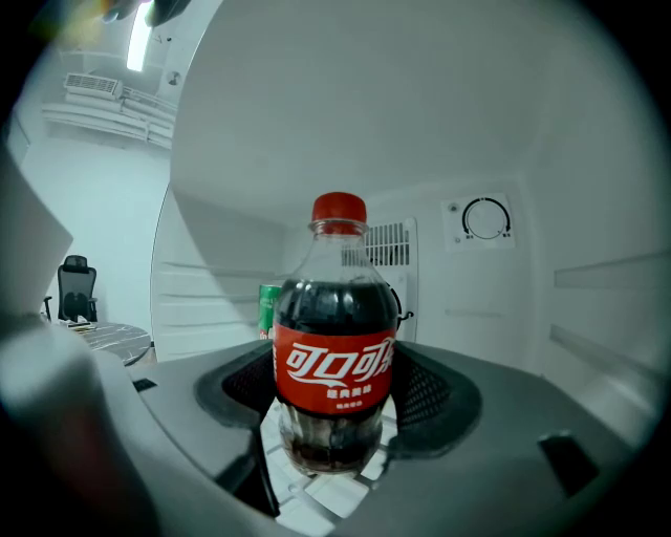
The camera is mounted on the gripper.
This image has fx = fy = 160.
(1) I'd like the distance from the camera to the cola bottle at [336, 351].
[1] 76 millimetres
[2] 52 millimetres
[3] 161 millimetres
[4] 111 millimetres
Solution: 2
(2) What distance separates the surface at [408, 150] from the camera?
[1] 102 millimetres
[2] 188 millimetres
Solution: 1
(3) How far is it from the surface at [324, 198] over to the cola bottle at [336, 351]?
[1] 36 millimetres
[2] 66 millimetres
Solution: 2
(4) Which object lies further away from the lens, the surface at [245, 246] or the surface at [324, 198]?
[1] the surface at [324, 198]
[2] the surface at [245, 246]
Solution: 2
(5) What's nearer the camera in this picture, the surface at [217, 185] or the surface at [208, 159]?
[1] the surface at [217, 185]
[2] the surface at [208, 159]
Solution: 2
